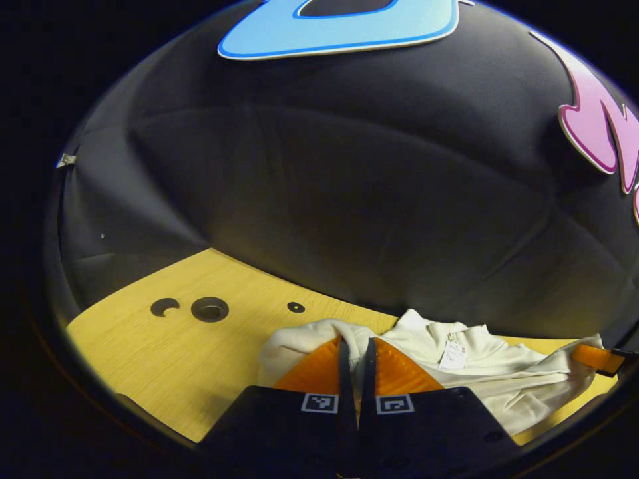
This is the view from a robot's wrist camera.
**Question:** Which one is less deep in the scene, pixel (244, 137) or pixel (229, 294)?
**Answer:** pixel (244, 137)

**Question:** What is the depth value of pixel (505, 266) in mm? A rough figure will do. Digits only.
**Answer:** 178

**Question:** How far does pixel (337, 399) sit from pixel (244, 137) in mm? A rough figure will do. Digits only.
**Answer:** 277

